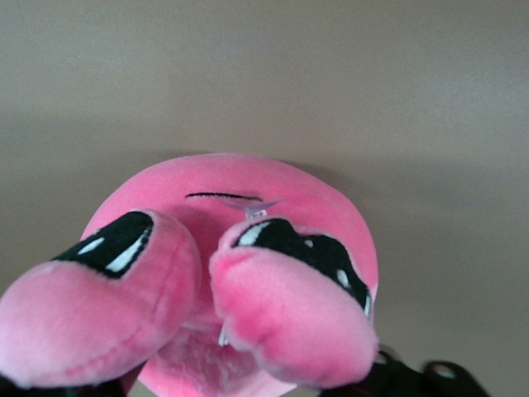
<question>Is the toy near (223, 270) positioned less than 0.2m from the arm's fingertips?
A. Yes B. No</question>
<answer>A.</answer>
